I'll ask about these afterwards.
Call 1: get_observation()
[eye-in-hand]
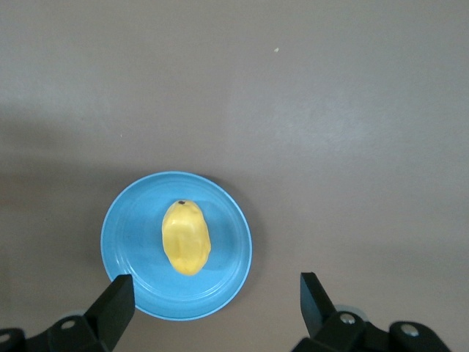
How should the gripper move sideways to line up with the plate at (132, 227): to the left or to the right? left
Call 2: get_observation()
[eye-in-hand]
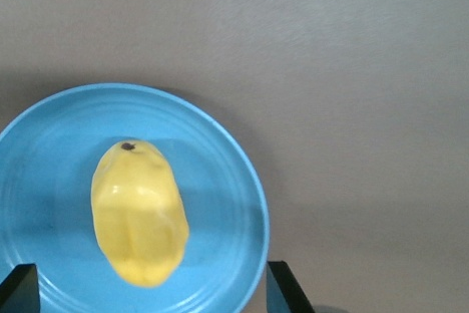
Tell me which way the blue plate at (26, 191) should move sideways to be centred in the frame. right
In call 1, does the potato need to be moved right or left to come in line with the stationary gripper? right
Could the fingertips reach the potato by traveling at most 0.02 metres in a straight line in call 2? no
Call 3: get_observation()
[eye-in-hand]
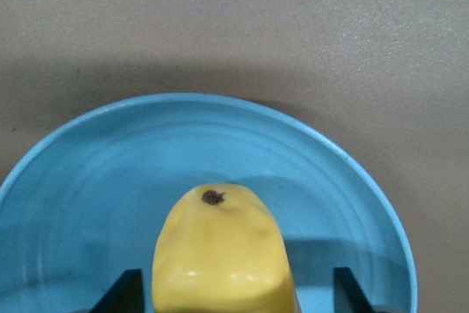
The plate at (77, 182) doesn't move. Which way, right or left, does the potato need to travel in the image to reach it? left
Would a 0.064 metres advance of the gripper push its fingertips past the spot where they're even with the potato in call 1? no
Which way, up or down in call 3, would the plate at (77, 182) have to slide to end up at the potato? down
